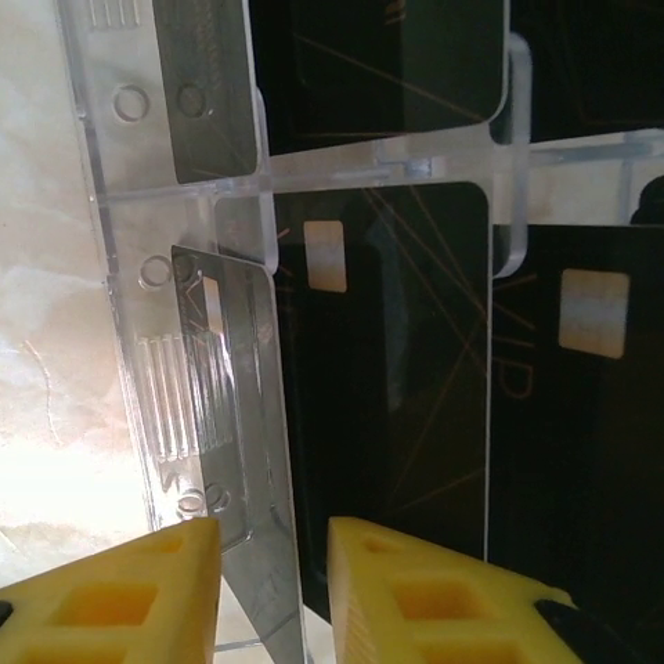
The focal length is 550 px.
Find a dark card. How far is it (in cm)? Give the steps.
Location: (383, 277)
Edge pixels: (378, 188), (399, 529)
Apparent span = sqrt((399 - 378)**2 + (529 - 188)**2) = 342 px
True span ~ 5.1 cm
Depth = focal length * true span / apparent span = 550 * 5.1 / 342 = 8.2 cm
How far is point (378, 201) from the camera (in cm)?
7.3
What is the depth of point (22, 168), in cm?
11.7
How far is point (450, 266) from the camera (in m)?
0.07
